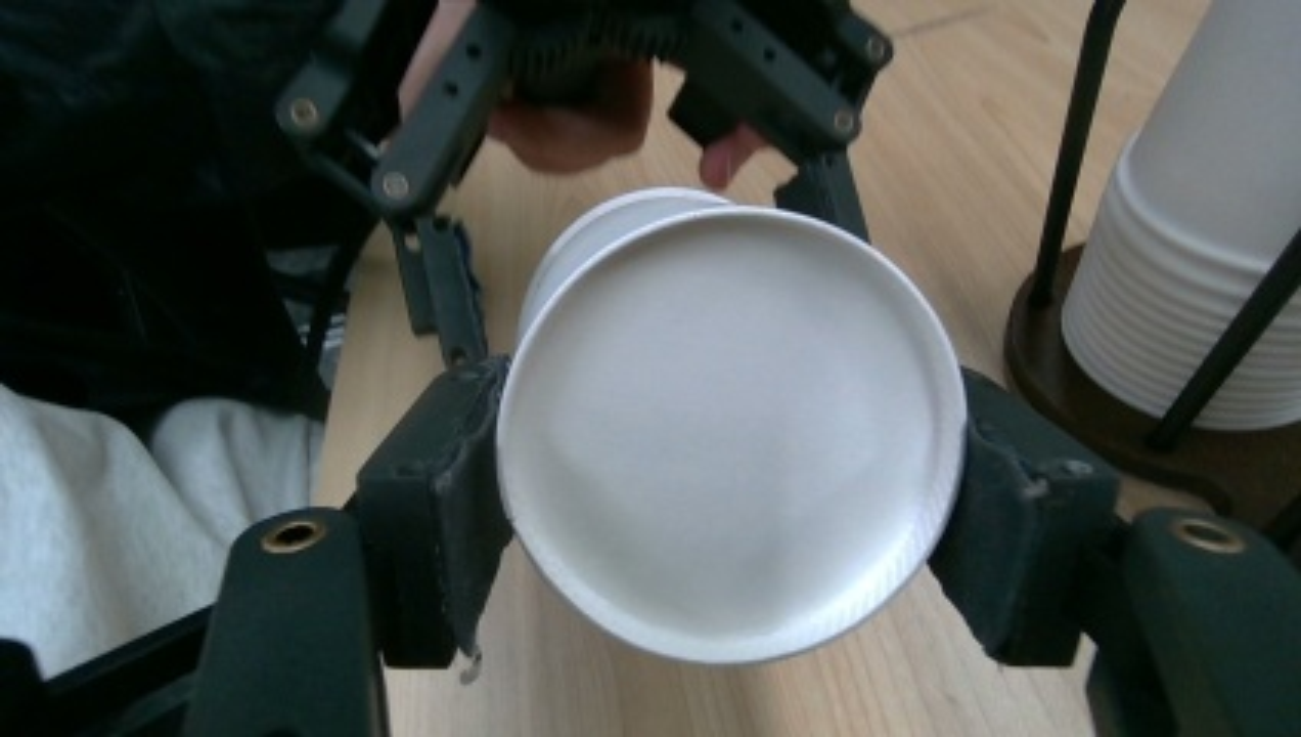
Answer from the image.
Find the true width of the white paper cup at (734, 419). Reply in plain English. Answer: 5.5 cm
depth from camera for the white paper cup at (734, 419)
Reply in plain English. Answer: I'd say 8.2 cm.
